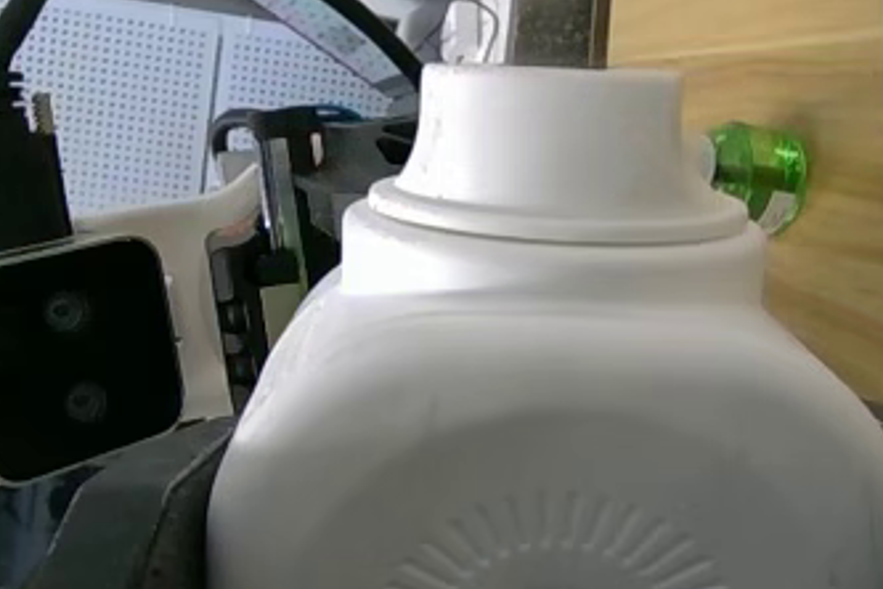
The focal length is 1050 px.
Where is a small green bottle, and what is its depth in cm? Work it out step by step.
Pixel: (759, 165)
Edges: (717, 170), (805, 189)
Size in pixels = sqrt((805 - 717)**2 + (189 - 170)**2) = 90 px
Real size ~ 3.5 cm
Distance = focal length * real size / size in pixels = 1050 * 3.5 / 90 = 40.8 cm
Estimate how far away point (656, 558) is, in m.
0.079
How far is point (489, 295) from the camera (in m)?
0.080
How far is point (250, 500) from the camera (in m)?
0.078
